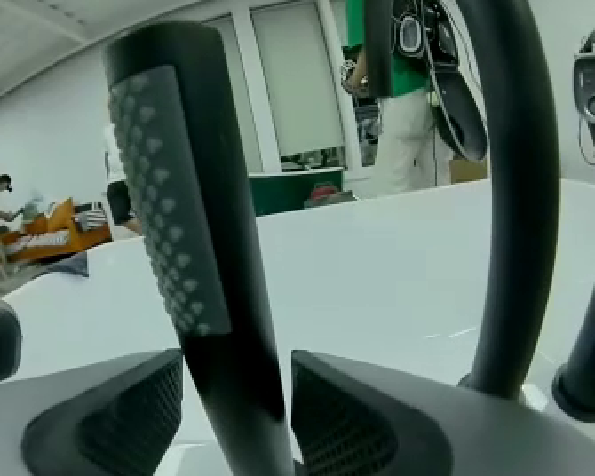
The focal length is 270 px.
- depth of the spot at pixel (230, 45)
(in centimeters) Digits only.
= 269.1
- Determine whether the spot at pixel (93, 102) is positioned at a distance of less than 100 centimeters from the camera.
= no
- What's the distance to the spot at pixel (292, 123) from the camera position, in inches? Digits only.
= 122.9
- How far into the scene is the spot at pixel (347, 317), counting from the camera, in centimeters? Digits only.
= 81.4
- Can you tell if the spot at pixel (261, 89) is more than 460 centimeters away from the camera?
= no
